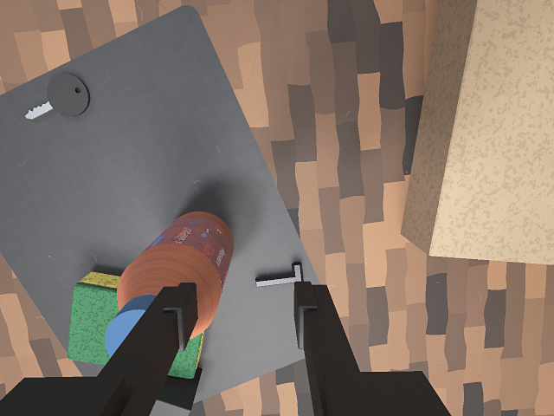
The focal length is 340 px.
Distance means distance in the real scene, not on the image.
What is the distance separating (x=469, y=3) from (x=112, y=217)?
273mm

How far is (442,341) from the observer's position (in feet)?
0.954

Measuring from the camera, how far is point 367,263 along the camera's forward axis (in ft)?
0.897

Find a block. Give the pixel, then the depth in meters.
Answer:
(177,396), 0.252 meters

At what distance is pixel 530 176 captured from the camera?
0.690 ft

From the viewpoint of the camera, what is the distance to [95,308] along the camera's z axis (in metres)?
0.248

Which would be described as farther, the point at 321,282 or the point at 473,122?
the point at 321,282

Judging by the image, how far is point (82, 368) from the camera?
28.7 centimetres

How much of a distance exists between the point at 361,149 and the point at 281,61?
8.5 centimetres

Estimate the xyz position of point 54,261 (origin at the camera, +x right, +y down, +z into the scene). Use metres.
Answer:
(-0.173, 0.041, 0.266)

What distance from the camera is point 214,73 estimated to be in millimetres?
239

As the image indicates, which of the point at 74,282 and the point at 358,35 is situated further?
the point at 74,282

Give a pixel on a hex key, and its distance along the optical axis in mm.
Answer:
(283, 277), 267 mm

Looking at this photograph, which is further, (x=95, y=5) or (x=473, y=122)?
(x=95, y=5)

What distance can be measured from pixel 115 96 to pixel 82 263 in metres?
0.129

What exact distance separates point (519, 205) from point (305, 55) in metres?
0.170

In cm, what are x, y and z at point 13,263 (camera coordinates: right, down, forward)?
(-20.4, 4.3, 26.6)

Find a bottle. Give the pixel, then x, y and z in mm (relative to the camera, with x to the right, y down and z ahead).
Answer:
(171, 264), at (-52, 28, 168)

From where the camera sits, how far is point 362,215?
265 mm

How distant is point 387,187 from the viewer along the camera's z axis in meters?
0.261
